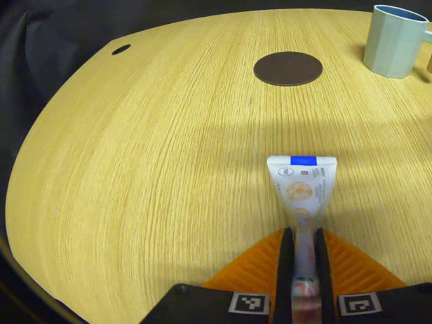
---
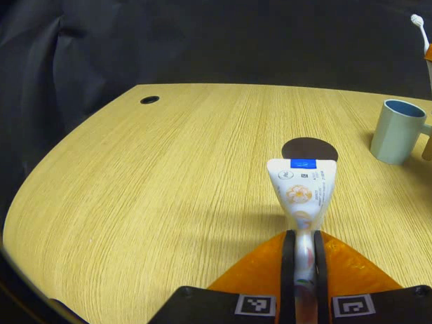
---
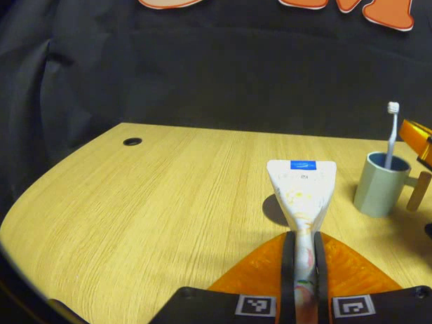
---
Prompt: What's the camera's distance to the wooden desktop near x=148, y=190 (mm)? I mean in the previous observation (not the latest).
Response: 296

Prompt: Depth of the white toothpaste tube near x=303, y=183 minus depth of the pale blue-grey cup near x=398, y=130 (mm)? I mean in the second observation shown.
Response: -97

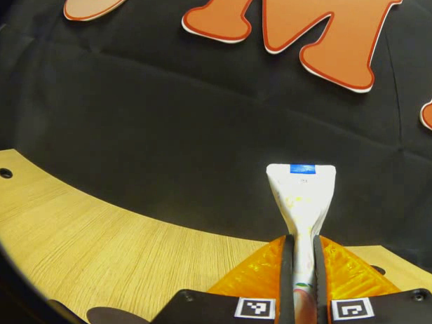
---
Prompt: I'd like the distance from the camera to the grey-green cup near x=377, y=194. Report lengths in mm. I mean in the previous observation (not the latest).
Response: 285

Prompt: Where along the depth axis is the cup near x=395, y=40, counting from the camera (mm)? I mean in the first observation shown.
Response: 149

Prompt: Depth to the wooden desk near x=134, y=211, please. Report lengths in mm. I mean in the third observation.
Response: 376

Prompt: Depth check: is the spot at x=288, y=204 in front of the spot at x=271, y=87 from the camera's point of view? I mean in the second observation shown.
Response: Yes

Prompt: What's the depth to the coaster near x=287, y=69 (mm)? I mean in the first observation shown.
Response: 246

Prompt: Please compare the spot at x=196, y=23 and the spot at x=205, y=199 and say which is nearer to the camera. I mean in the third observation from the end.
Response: spot at x=205, y=199

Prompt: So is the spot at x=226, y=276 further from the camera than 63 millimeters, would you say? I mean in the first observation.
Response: Yes

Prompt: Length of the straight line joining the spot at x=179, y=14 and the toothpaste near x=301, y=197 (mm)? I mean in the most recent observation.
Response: 370

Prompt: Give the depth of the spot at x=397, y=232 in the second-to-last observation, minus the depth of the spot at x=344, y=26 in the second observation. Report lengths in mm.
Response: -185

